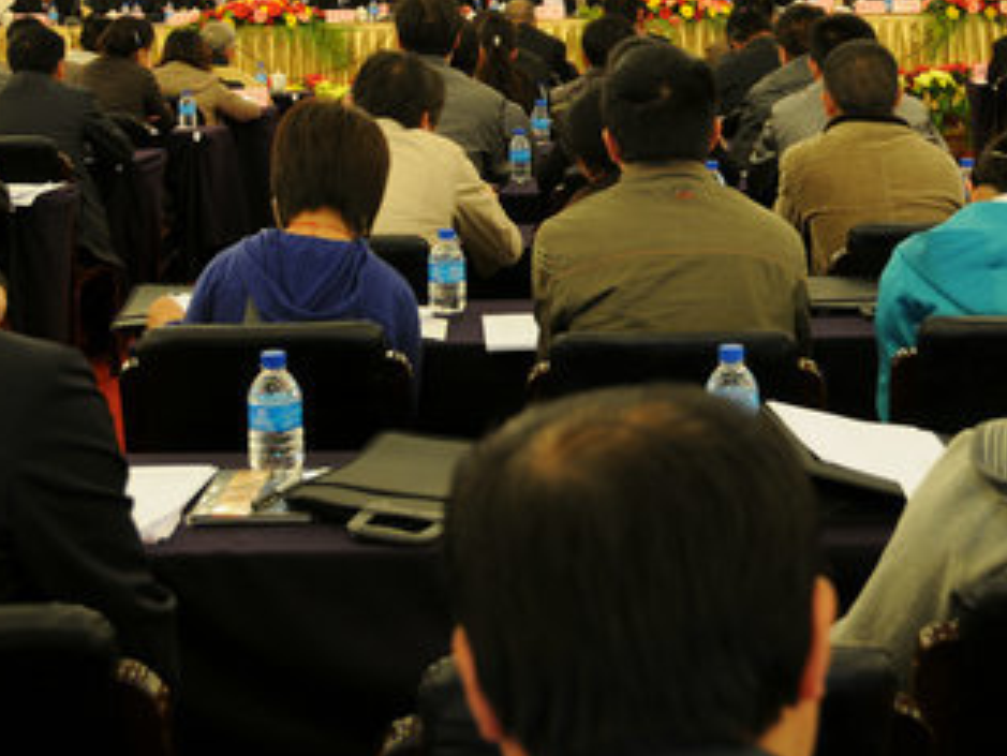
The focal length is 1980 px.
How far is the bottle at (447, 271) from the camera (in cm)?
380.0
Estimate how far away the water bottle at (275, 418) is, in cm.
250.0
